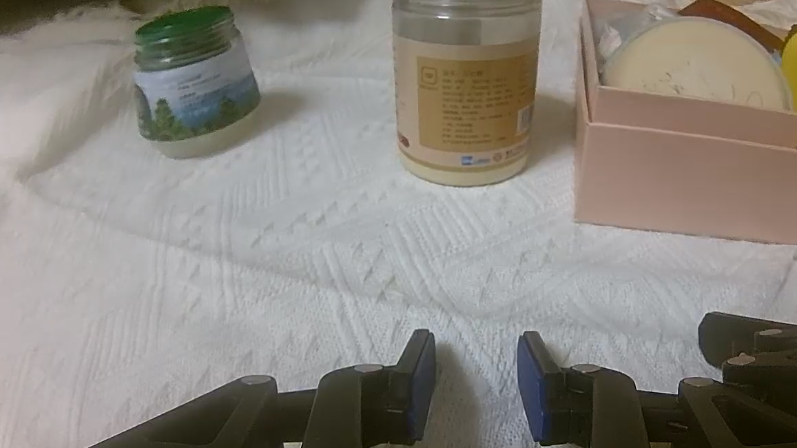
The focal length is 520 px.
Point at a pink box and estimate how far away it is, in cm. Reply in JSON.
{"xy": [749, 181], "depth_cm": 19.8}
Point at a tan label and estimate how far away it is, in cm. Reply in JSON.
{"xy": [468, 78], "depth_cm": 23.3}
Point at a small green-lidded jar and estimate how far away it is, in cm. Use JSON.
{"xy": [194, 85], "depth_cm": 27.2}
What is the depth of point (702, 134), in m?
0.195
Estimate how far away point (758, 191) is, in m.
0.200
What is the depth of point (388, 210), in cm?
24.7
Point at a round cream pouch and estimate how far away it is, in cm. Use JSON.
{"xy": [694, 67], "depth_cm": 21.2}
